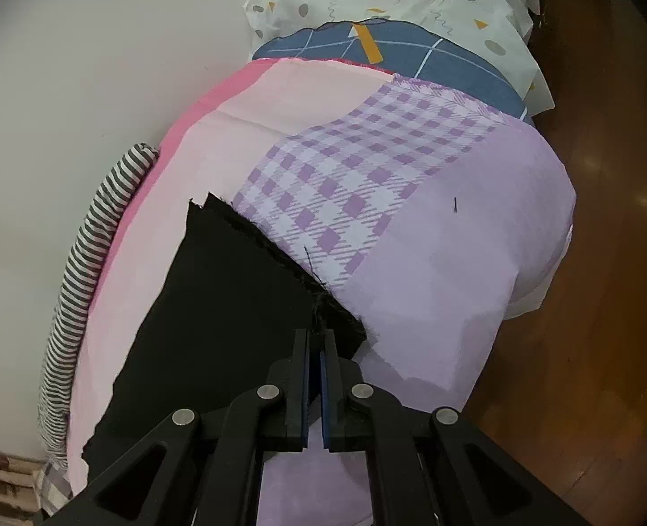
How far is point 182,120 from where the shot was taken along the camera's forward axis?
427 millimetres

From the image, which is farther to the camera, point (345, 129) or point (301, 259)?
point (345, 129)

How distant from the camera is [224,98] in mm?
379

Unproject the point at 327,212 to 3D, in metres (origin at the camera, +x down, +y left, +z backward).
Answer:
(-0.031, -0.002, -0.166)

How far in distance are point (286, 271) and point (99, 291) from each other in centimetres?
48.0

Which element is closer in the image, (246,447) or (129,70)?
(246,447)

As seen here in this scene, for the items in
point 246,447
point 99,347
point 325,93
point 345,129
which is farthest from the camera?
point 99,347

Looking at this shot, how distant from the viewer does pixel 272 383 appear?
8.3 cm

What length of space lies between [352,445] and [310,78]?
37.7cm

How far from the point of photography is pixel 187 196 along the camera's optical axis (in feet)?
0.939

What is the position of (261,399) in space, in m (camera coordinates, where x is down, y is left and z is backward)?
(0.039, 0.018, -0.071)

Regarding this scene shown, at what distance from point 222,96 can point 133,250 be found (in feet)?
0.971

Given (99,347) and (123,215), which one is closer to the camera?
(99,347)

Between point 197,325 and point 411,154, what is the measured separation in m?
0.192

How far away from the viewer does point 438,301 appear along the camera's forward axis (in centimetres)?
11.7

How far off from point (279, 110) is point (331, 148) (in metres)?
0.144

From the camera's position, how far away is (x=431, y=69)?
223mm

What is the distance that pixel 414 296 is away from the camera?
0.407 ft

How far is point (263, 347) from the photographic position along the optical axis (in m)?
0.151

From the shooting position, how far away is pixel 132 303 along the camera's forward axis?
0.286 meters

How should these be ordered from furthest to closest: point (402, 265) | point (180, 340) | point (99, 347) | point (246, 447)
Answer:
point (99, 347) > point (180, 340) > point (402, 265) > point (246, 447)

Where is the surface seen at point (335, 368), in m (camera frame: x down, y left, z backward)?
(0.036, -0.004, -0.089)

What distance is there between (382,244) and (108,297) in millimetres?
448
